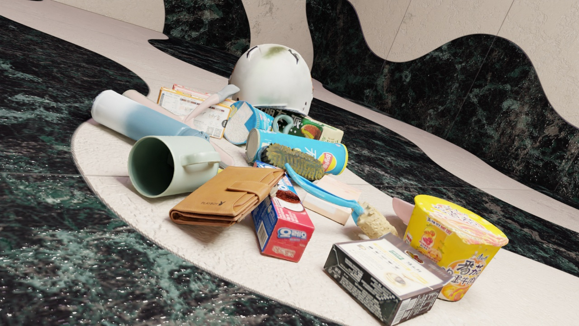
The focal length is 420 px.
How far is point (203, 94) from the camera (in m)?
0.940
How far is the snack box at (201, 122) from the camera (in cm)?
89.1
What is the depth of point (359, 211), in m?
0.610
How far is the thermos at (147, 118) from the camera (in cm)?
71.5
